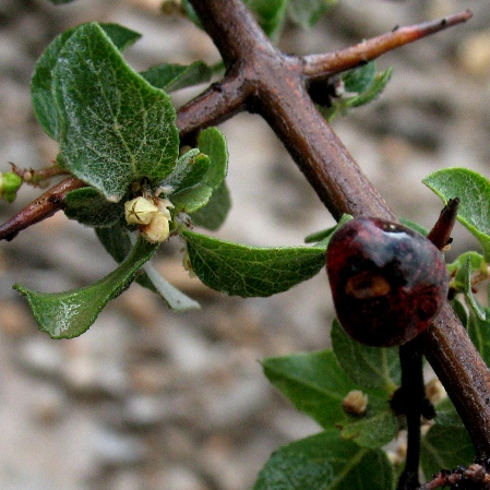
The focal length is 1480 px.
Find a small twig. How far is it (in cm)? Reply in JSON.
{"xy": [372, 48], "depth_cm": 11.2}
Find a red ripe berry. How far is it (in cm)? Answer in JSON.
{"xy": [384, 281], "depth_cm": 9.1}
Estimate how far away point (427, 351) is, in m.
0.102
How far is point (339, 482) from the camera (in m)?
0.118
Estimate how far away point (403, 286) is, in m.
0.092
